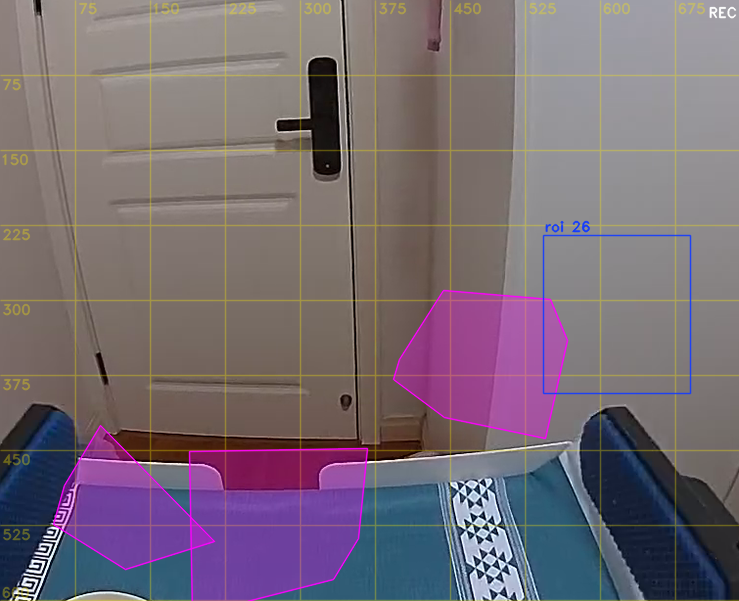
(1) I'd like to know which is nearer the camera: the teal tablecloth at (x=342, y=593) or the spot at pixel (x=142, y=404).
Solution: the teal tablecloth at (x=342, y=593)
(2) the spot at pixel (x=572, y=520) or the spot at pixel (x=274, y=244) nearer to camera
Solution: the spot at pixel (x=572, y=520)
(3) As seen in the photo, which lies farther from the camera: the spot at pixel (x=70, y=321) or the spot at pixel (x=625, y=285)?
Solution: the spot at pixel (x=70, y=321)
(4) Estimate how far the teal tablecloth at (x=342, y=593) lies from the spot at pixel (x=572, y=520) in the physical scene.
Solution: 26.4 cm
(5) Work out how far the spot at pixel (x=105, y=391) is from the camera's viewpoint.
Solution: 184.5 cm
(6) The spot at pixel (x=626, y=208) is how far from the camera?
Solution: 65.9 cm
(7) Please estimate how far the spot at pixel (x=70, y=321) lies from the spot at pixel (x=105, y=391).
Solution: 28.0 cm
